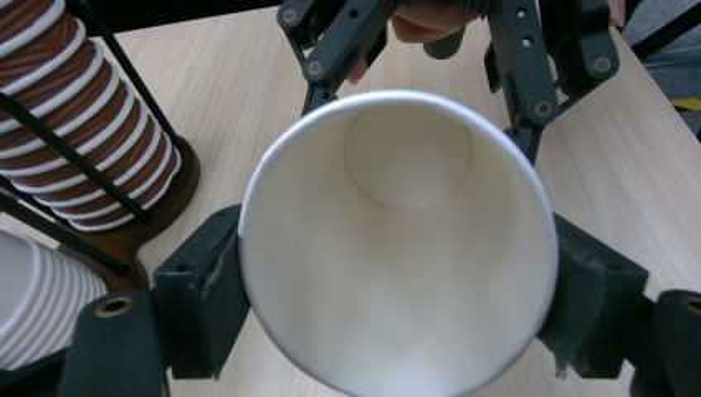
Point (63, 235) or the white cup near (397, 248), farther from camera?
point (63, 235)

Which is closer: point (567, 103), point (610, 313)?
point (610, 313)

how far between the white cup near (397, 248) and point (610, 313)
about 5.8 cm

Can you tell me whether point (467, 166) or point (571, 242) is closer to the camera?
point (571, 242)

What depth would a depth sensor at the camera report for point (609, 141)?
about 22.7 cm

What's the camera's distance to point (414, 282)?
about 9.8 cm

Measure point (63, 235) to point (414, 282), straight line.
about 18.4 cm

